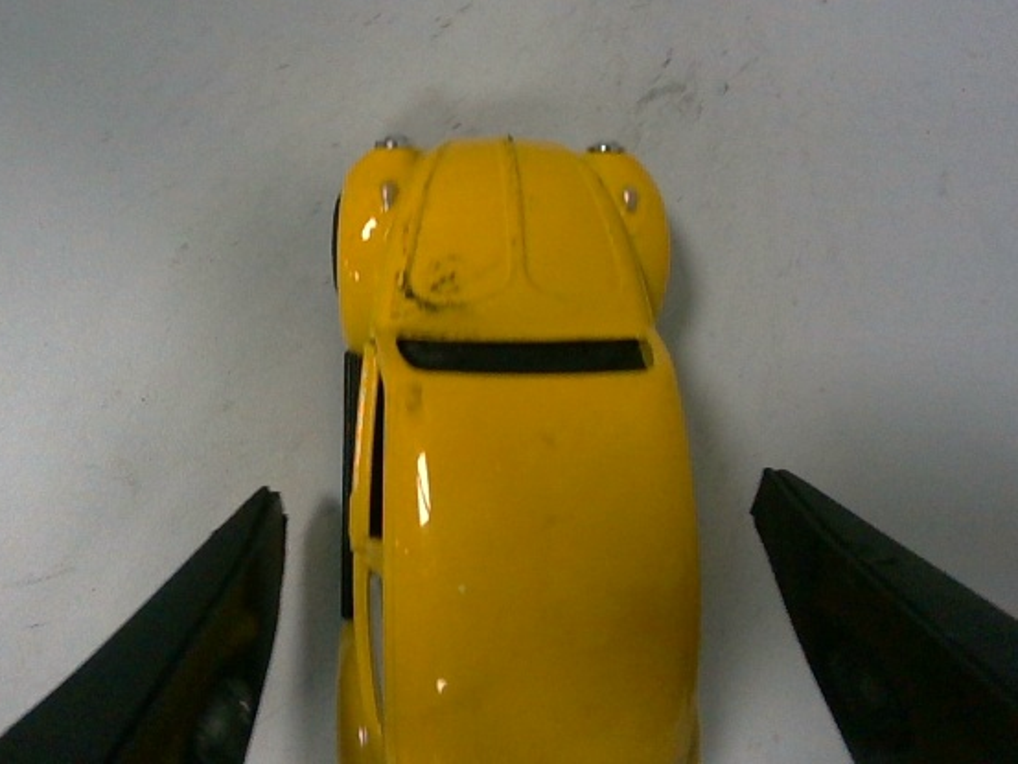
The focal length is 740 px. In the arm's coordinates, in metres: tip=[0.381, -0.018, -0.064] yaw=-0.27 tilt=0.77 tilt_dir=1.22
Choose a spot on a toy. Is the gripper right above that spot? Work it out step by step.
Toy: pixel (512, 490)
Spot straight below the gripper: (487, 495)
Offset right in the picture ≈ 0.000 m
Offset up in the picture ≈ 0.000 m
Picture right, in the arm's axes = (cos(yaw), sin(yaw)) = (cos(-0.27), sin(-0.27)) = (0.964, -0.267)
Picture up, in the arm's axes = (-sin(yaw), cos(yaw)) = (0.267, 0.964)
Move = offset right × picture right + offset up × picture up = 0.000 × (0.964, -0.267) + 0.000 × (0.267, 0.964) = (0.000, 0.000) m
Target = tip + move = (0.381, -0.018) + (0.000, 0.000) = (0.381, -0.018) m
Length of the move = √(0.000² + 0.000²) = 0.000 m
Lined up (within 0.02 m)? 0.000 < 0.02, so yes
